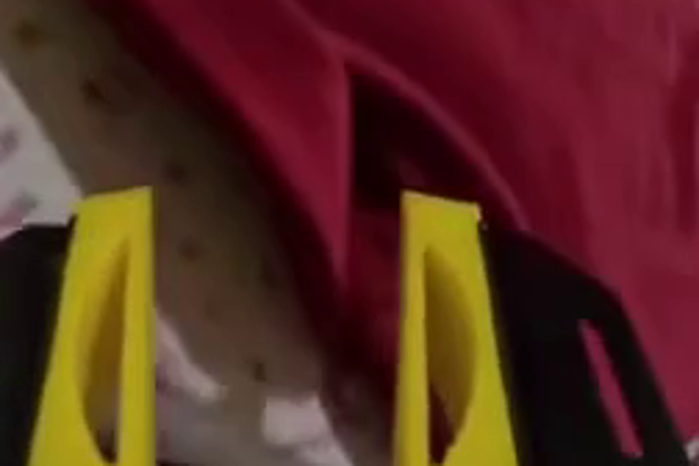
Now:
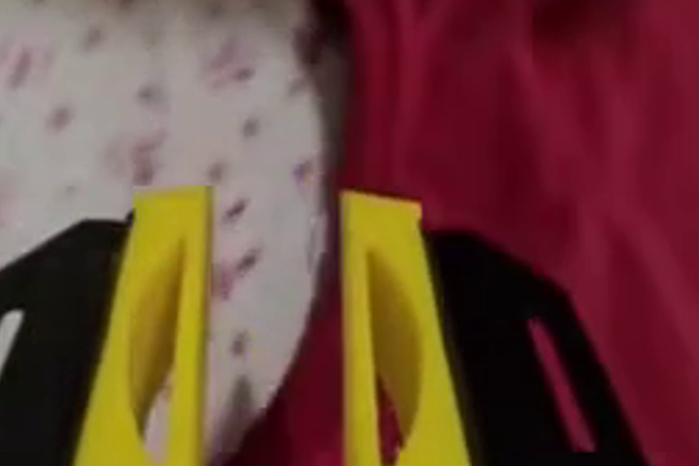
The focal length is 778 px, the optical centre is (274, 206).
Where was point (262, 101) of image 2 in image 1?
out of view
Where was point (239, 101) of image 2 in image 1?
out of view
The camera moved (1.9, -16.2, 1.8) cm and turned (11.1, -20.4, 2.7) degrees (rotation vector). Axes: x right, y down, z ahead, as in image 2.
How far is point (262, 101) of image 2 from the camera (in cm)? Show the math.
Match in image 1: out of view, so can't triangulate
Depth ≈ 22.5 cm
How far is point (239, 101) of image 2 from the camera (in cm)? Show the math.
Match in image 1: out of view, so can't triangulate
Depth ≈ 22.3 cm
